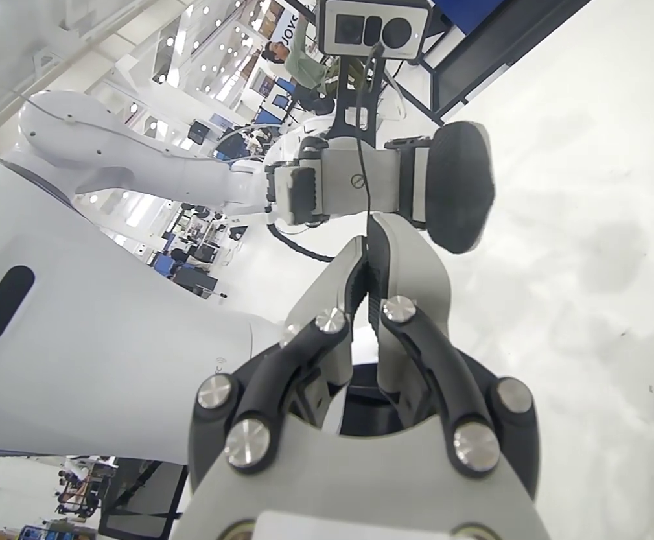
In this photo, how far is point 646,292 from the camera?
0.197m

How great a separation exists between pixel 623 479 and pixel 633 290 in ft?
0.424

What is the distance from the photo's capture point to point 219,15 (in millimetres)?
5072

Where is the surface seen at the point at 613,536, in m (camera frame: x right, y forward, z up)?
(0.176, 0.174, -0.168)

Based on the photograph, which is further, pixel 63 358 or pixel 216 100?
pixel 216 100

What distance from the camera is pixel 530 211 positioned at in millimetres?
304

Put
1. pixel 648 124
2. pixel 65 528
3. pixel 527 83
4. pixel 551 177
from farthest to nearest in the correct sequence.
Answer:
pixel 65 528 → pixel 527 83 → pixel 551 177 → pixel 648 124

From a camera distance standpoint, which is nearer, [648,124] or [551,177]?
[648,124]

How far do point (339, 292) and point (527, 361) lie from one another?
0.243m

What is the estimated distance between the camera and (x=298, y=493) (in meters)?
0.058

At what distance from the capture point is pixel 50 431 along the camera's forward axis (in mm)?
326

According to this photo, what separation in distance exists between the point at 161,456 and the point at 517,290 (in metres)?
0.464

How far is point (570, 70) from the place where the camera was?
0.311m

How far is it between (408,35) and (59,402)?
437 millimetres

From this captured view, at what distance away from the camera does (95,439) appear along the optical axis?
1.182ft

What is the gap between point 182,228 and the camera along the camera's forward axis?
4.678m

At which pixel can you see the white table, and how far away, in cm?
[584,133], 27.5 cm

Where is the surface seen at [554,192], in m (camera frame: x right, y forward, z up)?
(0.237, 0.285, 0.078)
